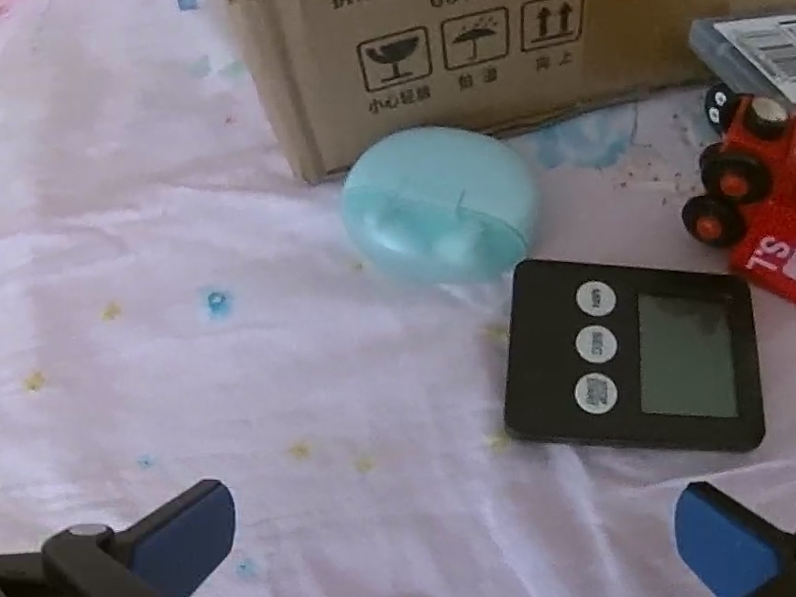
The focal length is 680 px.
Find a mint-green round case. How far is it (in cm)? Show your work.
Pixel: (438, 205)
Endpoints: (341, 202), (537, 209)
Size in the image = sqrt((537 - 341)**2 + (209 - 202)**2) = 196 px
Physical size ~ 5.5 cm
Depth = focal length * physical size / size in the image = 680 * 5.5 / 196 = 19.1 cm
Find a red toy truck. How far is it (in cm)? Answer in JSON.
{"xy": [784, 196], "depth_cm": 16.1}
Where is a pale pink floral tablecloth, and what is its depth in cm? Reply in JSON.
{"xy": [51, 223], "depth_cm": 21.2}
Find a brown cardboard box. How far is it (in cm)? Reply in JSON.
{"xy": [555, 13], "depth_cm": 18.3}
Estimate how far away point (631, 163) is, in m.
0.21
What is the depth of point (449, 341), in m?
0.19
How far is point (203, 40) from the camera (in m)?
0.26
